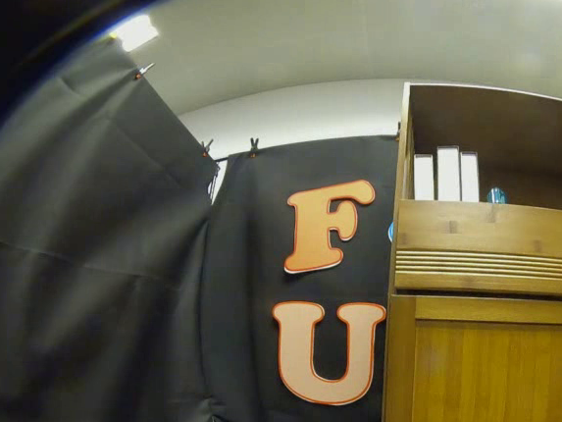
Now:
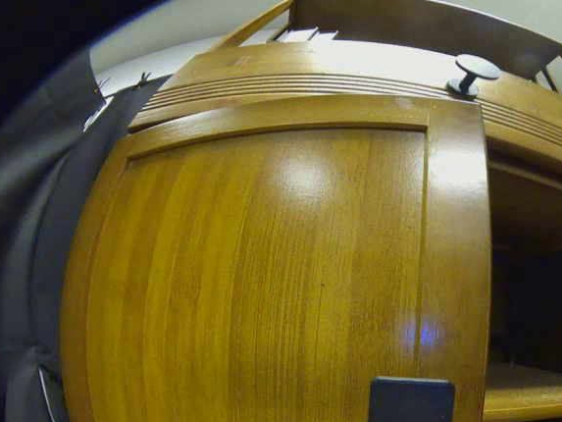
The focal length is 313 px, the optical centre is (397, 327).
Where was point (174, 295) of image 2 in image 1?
[478, 399]
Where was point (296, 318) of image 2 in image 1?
[534, 406]
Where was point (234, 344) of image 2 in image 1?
[508, 418]
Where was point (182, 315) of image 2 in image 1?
[483, 408]
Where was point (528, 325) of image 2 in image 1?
out of view
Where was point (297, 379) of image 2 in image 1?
out of view
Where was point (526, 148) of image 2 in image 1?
out of view
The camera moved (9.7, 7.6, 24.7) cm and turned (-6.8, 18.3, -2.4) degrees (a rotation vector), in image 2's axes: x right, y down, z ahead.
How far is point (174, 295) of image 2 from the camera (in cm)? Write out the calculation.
Same point in image 1: (478, 399)
Lens distortion: too large to triangulate
Depth by eye ≈ 13.9 cm
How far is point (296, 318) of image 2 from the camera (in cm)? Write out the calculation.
Same point in image 1: (534, 406)
Lens distortion: too large to triangulate
Depth by eye ≈ 15.3 cm
